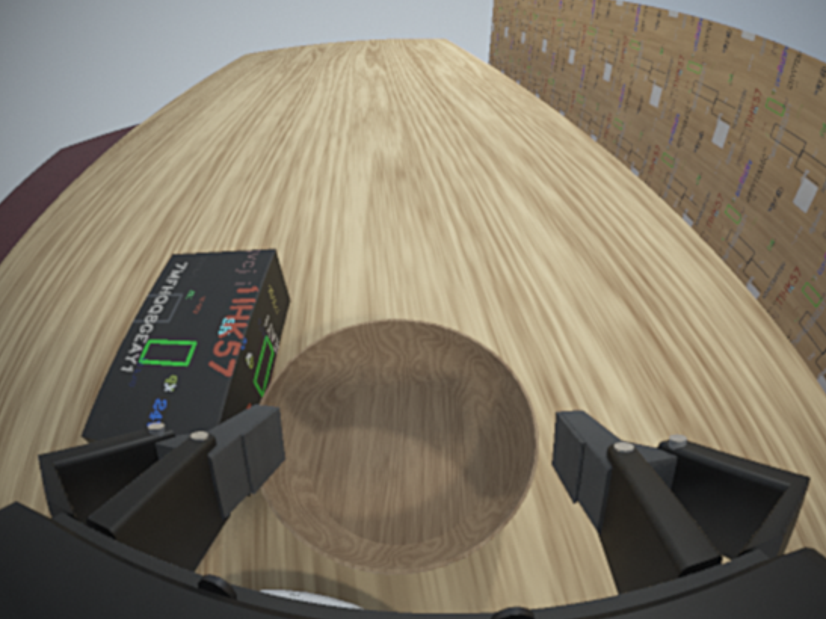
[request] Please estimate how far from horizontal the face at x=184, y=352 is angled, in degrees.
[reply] 0 deg
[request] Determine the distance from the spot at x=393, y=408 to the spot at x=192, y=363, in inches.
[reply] 4.1 inches
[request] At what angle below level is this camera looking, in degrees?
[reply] 46 deg
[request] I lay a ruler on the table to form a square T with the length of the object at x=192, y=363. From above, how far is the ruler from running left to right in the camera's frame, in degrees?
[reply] 1 deg
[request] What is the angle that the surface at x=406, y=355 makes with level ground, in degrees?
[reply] 60 deg
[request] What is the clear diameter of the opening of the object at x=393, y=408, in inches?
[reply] 4.6 inches
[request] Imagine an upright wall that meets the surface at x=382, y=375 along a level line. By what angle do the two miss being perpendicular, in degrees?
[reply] 44 deg
